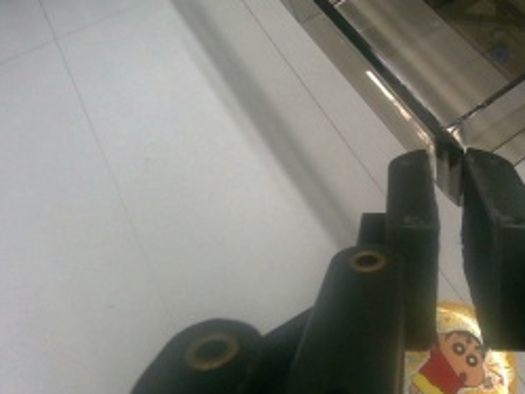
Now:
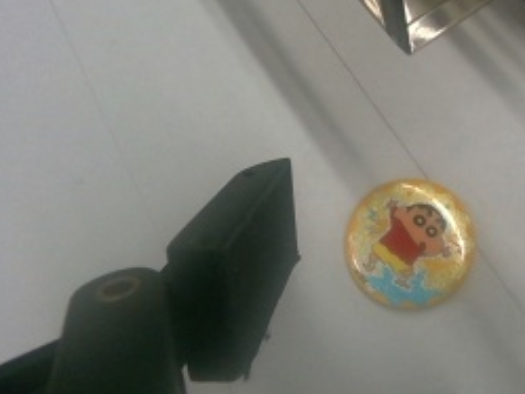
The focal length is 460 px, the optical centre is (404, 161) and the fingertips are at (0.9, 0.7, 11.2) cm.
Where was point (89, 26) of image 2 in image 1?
[124, 142]
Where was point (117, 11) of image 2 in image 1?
[151, 127]
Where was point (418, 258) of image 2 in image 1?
[460, 389]
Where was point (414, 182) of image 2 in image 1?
[451, 306]
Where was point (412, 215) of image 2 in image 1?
[451, 343]
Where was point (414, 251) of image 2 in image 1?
[455, 383]
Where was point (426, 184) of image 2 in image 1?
[464, 308]
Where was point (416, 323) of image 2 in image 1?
out of view
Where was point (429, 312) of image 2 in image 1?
out of view
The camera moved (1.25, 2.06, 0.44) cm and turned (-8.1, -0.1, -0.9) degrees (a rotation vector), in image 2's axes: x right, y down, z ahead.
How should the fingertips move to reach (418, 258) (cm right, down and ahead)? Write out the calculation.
In image 1: (460, 389)
Lens distortion: small
Without the rotation = (460, 389) rotated by (8.1, 0.1, 0.9) degrees = (455, 314)
Shift in y = 314 − 258 = 56 px
Pixels from centre = 314 − 161 = 153 px
Depth = (focal length × move down − pixels from centre × move ahead) ÷ shift = (460 × 2.06 − 153 × 0.44) ÷ 56 = (947.6 − 67.32) ÷ 56 = 880.28 ÷ 56 = 15.7 cm
Right of the camera = (x − centre x) × depth ÷ focal length = (418 − 404) × 15.7 ÷ 460 = 0.5 cm
Down from the camera = (y − centre y) × depth ÷ focal length = (258 − 161) × 15.7 ÷ 460 = 3.3 cm
From the fingertips = (right, down, depth) − fingertips = (0.5, 3.3, 15.7) − (0.9, 0.7, 11.2) = (-0.4, 2.6, 4.5) cm
Would the fingertips close on that exact spot? no
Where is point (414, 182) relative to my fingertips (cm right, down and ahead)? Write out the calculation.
In image 1: (451, 306)
Lens distortion: small
Without the rotation = (451, 306) rotated by (8.1, 0.1, 0.9) degrees = (449, 238)
Shift in y = 238 − 182 = 56 px
Pixels from centre = 238 − 161 = 77 px
Depth = (focal length × move down − pixels from centre × move ahead) ÷ shift = (460 × 2.06 − 77 × 0.44) ÷ 56 = (947.6 − 33.88) ÷ 56 = 913.72 ÷ 56 = 16.3 cm
Right of the camera = (x − centre x) × depth ÷ focal length = (414 − 404) × 16.3 ÷ 460 = 0.4 cm
Down from the camera = (y − centre y) × depth ÷ focal length = (182 − 161) × 16.3 ÷ 460 = 0.7 cm
From the fingertips = (right, down, depth) − fingertips = (0.4, 0.7, 16.3) − (0.9, 0.7, 11.2) = (-0.5, 0.0, 5.1) cm
Would the fingertips close on that exact spot? no
